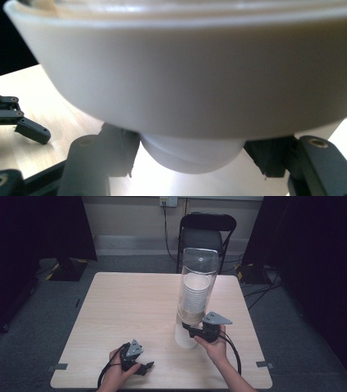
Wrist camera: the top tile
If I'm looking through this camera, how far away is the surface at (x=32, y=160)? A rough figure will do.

Close to 22 cm.

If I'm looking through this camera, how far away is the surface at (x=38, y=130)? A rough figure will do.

Close to 23 cm.

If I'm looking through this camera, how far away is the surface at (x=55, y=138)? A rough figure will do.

Close to 25 cm.

